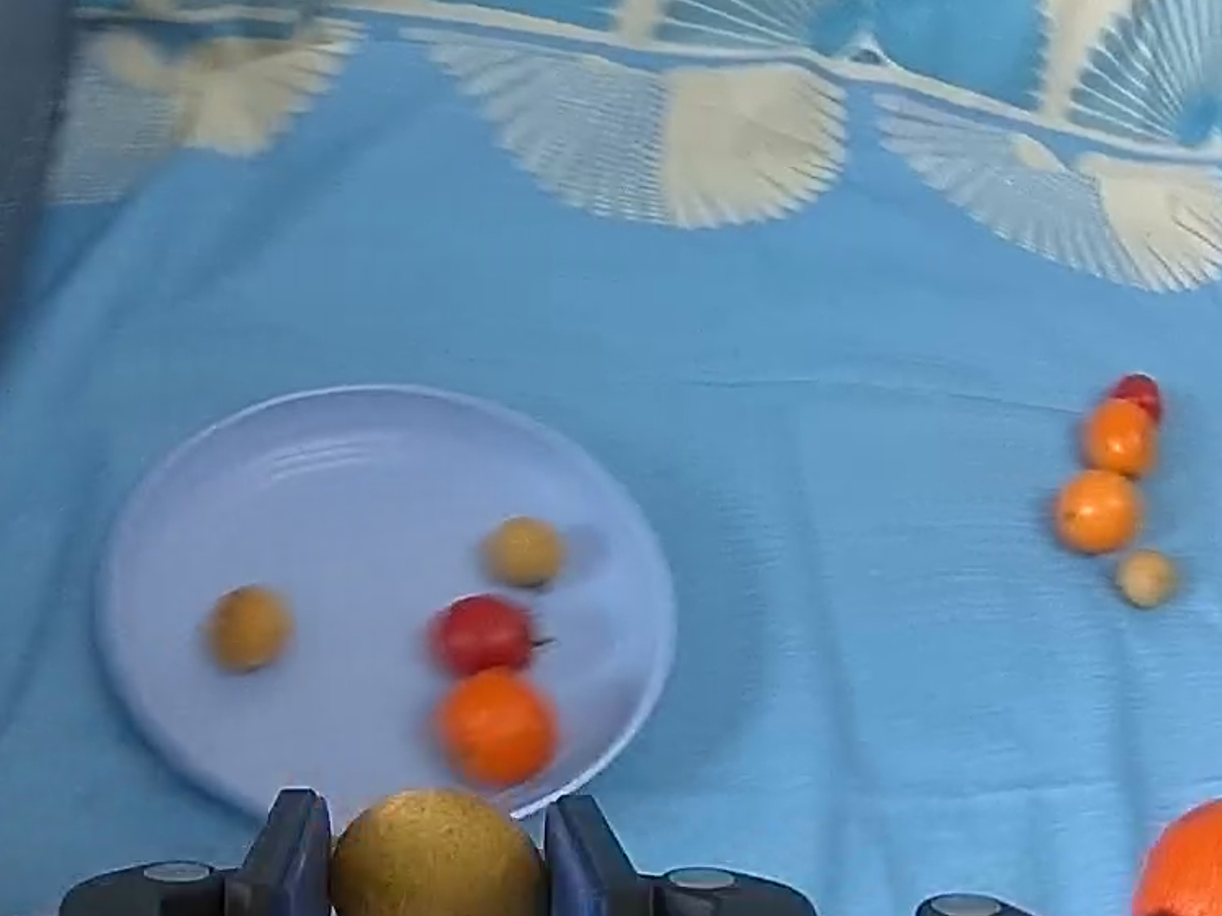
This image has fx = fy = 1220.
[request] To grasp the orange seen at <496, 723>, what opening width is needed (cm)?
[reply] Somewhere near 3.5cm.
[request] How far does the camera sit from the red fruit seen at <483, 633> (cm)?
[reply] Approximately 40.1cm.
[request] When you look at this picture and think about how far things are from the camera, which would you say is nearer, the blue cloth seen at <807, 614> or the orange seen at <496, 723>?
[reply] Should be the orange.
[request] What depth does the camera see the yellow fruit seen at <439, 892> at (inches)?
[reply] It's about 5.0in away.
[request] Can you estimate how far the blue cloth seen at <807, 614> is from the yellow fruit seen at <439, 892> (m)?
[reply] Looks like 0.352m.
